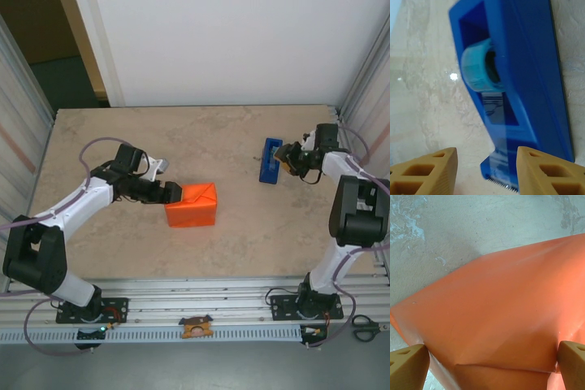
Say the move that gets the fingers lined up with the paper at (504, 309). Answer in millimeters.
right: 7, up: 26
In this picture, how far from the camera is the paper at (504, 309)? Answer in millimeters.
85
